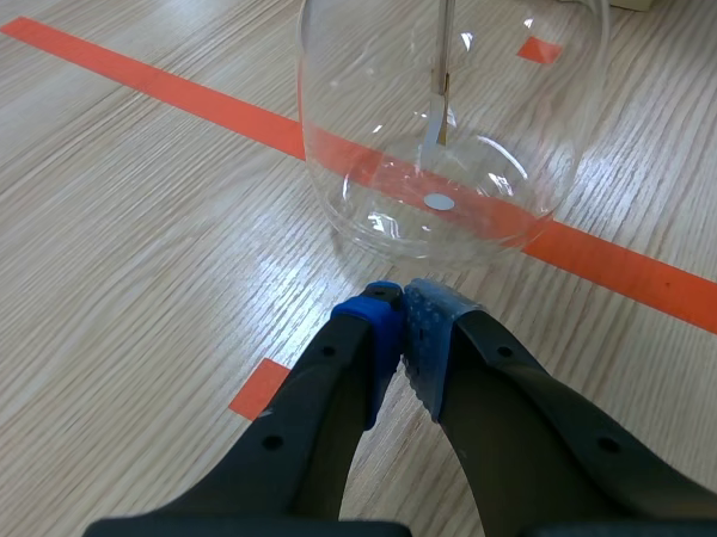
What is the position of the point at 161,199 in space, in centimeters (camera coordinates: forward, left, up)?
(20.8, 8.6, 3.0)

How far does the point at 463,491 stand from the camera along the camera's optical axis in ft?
0.416

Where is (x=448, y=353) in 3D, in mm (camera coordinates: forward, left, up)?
(101, -20, -19)

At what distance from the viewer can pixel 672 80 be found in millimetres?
218

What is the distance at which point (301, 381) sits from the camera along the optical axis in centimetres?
8.2

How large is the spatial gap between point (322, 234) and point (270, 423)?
121 mm

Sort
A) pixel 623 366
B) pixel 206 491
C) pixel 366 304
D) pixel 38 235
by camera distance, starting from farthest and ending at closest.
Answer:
pixel 38 235 > pixel 623 366 > pixel 366 304 > pixel 206 491

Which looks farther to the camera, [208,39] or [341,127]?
[208,39]

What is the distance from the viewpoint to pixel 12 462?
0.146 meters

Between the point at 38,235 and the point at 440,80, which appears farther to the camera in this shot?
the point at 38,235

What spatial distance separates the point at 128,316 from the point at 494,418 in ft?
0.464

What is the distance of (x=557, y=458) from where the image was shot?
2.66 inches

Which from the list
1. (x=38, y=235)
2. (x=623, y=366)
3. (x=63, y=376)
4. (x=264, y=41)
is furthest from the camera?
(x=264, y=41)

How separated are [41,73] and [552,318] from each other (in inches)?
12.26

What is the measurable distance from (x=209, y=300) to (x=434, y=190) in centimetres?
9.8

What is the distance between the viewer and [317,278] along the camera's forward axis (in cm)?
17.4

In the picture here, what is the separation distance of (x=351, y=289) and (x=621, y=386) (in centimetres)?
9.2

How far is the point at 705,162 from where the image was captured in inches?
7.34

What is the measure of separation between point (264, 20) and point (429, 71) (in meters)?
0.117

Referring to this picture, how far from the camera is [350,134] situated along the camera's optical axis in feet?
0.718

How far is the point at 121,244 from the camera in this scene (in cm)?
19.5

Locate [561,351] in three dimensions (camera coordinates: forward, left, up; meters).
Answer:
(0.147, -0.064, -0.026)

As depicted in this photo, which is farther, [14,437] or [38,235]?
[38,235]
